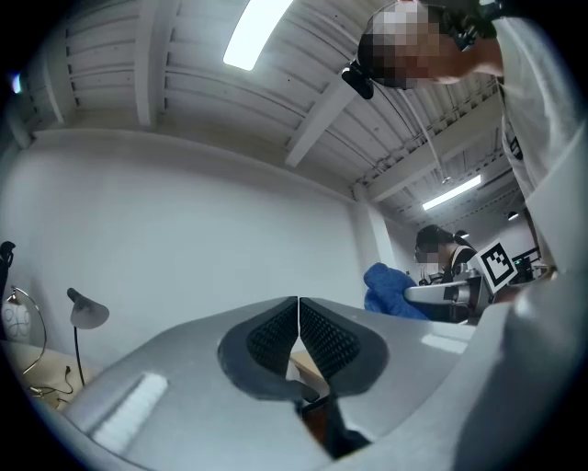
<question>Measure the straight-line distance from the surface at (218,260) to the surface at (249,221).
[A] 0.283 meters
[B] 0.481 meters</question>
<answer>B</answer>
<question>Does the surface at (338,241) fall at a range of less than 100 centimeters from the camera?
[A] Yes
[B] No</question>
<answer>B</answer>
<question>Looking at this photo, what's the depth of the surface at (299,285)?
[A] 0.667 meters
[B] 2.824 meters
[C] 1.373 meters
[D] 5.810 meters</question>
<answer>C</answer>
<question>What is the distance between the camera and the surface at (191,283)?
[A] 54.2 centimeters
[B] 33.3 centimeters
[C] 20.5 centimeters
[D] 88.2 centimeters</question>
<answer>D</answer>
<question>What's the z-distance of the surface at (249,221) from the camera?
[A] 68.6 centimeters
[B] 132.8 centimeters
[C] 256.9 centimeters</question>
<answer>B</answer>
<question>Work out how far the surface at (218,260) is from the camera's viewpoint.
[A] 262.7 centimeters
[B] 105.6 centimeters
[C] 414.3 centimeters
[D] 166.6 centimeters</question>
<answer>B</answer>
